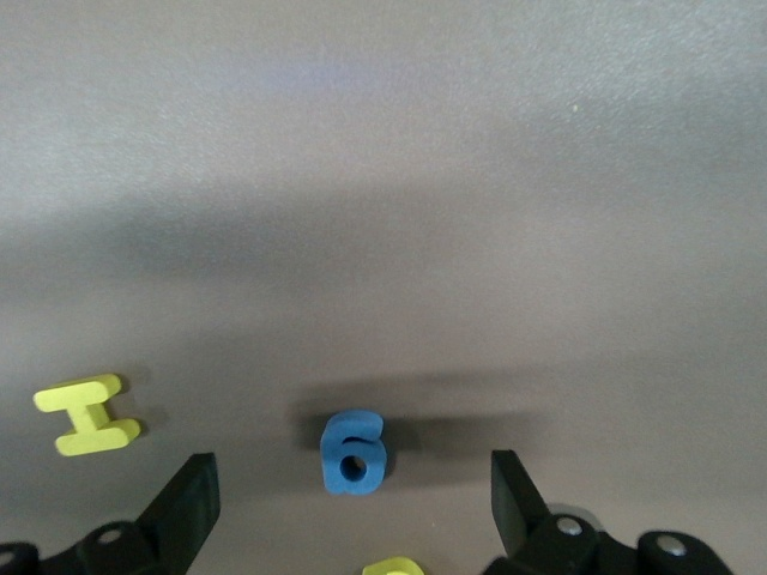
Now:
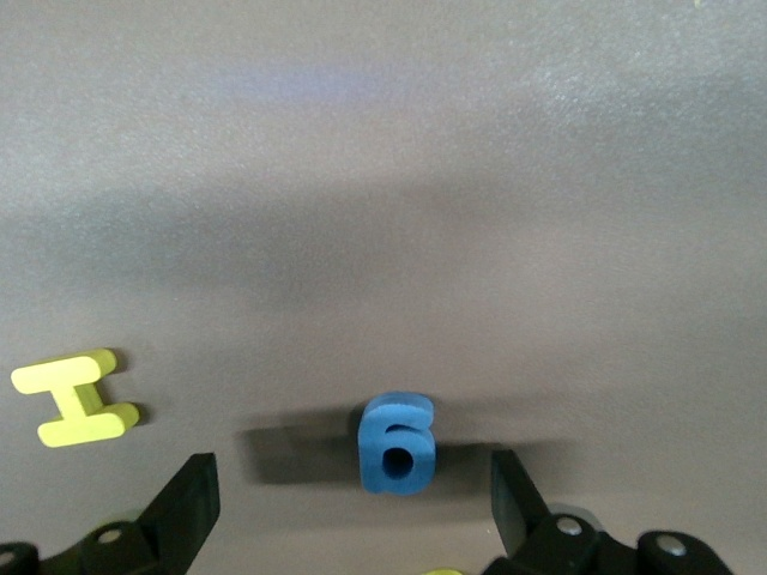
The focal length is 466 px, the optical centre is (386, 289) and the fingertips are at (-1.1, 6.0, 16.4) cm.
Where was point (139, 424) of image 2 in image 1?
[140, 436]
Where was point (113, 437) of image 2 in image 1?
[117, 448]
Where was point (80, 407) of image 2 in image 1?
[91, 423]
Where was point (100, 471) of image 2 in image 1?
[105, 477]
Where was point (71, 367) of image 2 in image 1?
[84, 390]
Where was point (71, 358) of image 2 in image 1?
[84, 383]
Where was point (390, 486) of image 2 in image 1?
[348, 487]
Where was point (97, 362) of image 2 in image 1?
[105, 385]
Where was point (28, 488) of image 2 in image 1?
[45, 491]
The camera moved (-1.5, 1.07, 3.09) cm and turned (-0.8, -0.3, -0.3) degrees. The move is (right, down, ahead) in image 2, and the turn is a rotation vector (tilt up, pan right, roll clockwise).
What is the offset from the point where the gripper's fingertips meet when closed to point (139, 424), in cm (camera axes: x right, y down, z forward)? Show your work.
Same point in image 1: (140, 436)
Lens distortion: small
Without the rotation = (140, 436) rotated by (0.8, 0.3, 0.3) degrees = (143, 427)
Disparity in x = 143 - 139 = 4 px, too small to triangulate
Depth by eye ≈ 15.8 cm
Right of the camera = (x - centre x) × depth / focal length = (139 - 386) × 15.8 / 466 = -8.4 cm
Down from the camera = (y - centre y) × depth / focal length = (424 - 289) × 15.8 / 466 = 4.6 cm
Offset = (right, down, depth) - fingertips = (-8.4, 4.6, 15.8) - (-1.1, 6.0, 16.4) = (-7.3, -1.4, -0.6) cm
If I closed now, would that point be between the fingertips? no
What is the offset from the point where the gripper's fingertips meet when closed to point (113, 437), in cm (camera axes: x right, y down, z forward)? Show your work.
Same point in image 1: (117, 448)
Lens distortion: small
Without the rotation = (117, 448) rotated by (0.8, 0.3, 0.3) degrees = (121, 439)
Disparity in x = 121 - 113 = 8 px, too small to triangulate
Depth by eye ≈ 15.0 cm
Right of the camera = (x - centre x) × depth / focal length = (113 - 386) × 15.0 / 466 = -8.8 cm
Down from the camera = (y - centre y) × depth / focal length = (437 - 289) × 15.0 / 466 = 4.8 cm
Offset = (right, down, depth) - fingertips = (-8.8, 4.8, 15.0) - (-1.1, 6.0, 16.4) = (-7.7, -1.2, -1.4) cm
If I closed now, would that point be between the fingertips? no
